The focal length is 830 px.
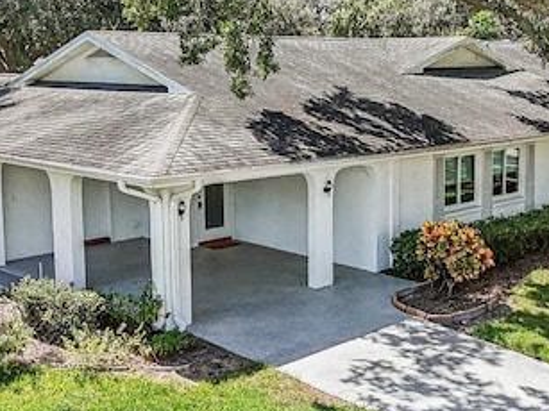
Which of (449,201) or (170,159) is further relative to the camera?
(449,201)

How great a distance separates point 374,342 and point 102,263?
705 cm

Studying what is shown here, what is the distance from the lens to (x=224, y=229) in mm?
19686

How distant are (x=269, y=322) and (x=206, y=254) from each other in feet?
16.6

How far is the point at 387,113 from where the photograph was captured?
17.5 meters

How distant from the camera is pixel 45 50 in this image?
32247 mm

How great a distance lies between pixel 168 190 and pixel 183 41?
408 centimetres

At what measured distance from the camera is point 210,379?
11.1 meters

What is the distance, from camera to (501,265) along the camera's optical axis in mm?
16765

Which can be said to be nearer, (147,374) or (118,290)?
(147,374)

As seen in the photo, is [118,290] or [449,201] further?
[449,201]

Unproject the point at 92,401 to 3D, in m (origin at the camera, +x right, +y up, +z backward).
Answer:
(-2.23, -2.41, -10.38)

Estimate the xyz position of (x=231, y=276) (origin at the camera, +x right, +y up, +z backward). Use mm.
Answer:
(-827, -1389, -16432)

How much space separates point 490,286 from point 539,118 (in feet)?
20.8

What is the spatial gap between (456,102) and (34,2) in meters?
15.5

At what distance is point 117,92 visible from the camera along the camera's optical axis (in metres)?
17.8

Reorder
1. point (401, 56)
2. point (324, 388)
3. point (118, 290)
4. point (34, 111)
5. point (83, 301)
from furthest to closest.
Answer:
point (401, 56) → point (34, 111) → point (118, 290) → point (83, 301) → point (324, 388)

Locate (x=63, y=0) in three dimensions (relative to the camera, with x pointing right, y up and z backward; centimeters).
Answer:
(-714, 697, -2917)

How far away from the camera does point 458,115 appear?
61.4 ft

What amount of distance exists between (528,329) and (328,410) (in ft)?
15.0

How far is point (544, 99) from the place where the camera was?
72.3 ft

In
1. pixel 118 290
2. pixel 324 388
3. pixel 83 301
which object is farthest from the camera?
pixel 118 290

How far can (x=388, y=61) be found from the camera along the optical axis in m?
22.5
